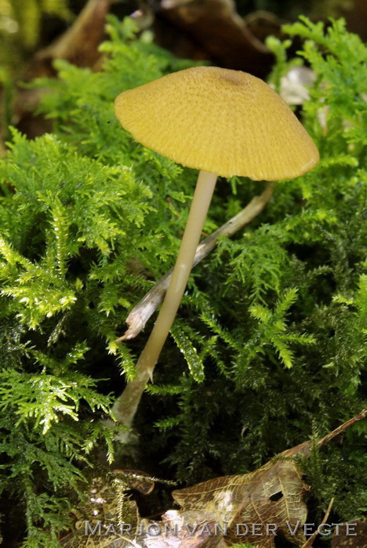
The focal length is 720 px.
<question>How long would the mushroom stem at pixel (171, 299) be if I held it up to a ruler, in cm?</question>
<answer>4.4 cm.</answer>
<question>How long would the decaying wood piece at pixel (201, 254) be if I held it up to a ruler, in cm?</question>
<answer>3.8 cm.</answer>
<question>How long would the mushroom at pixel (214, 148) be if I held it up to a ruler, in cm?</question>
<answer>5.4 cm.</answer>
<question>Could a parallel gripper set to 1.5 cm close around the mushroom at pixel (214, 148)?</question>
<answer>No.</answer>
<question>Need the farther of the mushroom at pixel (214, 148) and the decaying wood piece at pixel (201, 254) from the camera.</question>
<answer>The decaying wood piece.</answer>
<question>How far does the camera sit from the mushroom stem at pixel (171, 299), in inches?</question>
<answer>4.7 in.</answer>
